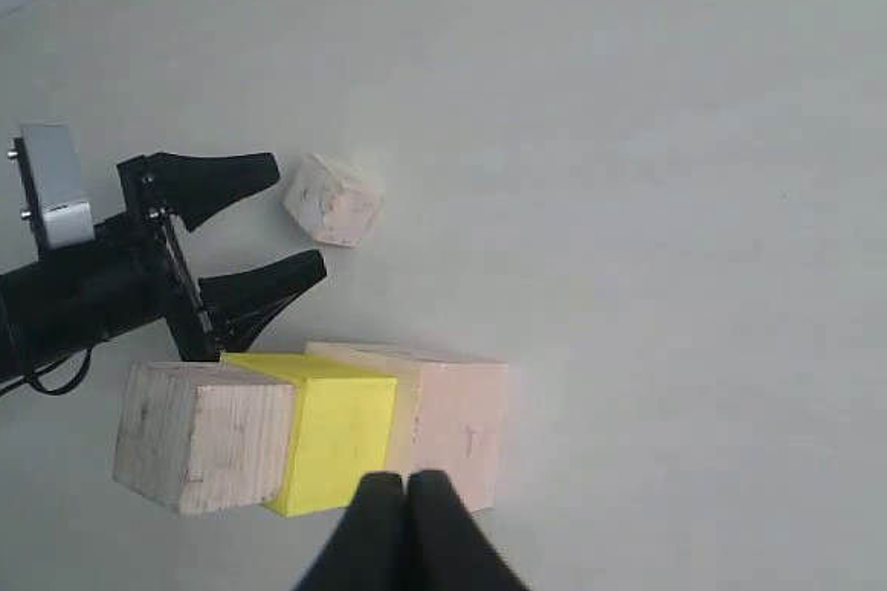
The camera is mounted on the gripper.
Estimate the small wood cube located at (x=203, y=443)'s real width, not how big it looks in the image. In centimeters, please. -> 7.0
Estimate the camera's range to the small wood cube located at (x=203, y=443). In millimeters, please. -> 296
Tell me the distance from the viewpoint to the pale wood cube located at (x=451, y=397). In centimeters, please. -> 39.1
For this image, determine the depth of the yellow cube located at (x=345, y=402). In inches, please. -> 13.8
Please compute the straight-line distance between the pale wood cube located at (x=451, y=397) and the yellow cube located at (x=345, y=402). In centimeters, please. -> 6.6
